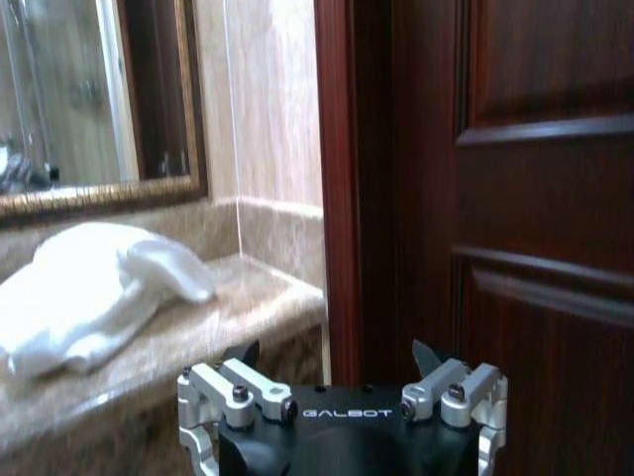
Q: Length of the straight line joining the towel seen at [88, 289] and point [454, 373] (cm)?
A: 54.3 centimeters
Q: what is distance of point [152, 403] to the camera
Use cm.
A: 43.9 centimeters
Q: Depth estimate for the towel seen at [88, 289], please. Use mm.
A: 491 millimeters
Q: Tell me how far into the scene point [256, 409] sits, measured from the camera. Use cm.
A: 12.6 centimeters
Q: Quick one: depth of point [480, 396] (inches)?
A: 5.2 inches
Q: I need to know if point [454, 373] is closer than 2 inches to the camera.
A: no
